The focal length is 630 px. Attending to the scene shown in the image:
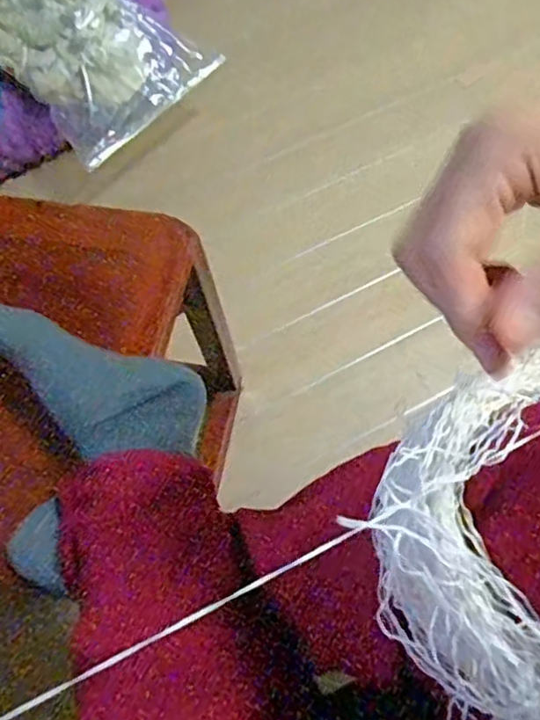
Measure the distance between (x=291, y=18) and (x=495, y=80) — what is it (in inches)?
26.81

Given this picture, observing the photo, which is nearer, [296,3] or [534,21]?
[296,3]

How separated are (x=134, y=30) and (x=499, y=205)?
3.641 ft

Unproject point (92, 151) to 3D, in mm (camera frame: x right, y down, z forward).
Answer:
(-304, -361, 1078)

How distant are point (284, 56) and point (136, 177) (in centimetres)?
90.6

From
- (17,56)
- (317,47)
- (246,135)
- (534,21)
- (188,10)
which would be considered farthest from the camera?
(534,21)

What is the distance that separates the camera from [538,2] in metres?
1.940

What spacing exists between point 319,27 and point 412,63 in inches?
14.84

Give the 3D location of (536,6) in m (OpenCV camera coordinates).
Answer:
(0.874, -1.159, 1.952)

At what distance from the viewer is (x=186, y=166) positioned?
1149 mm

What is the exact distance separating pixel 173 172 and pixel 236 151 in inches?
5.65

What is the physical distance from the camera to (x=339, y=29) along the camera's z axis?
1807 mm

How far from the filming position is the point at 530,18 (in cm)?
197.0

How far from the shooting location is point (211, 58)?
44.35 inches

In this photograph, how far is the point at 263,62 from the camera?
1741 millimetres

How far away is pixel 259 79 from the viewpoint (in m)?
1.753

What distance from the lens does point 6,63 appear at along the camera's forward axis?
3.566 ft

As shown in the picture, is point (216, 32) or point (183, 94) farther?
point (216, 32)

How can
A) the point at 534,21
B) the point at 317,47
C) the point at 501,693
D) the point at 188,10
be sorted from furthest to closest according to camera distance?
the point at 534,21 > the point at 317,47 > the point at 188,10 > the point at 501,693

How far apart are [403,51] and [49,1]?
125.1 cm

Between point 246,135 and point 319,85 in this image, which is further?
point 319,85

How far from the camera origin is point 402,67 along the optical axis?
1.944 meters

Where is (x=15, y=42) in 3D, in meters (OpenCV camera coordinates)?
(-0.440, -0.552, 1.076)
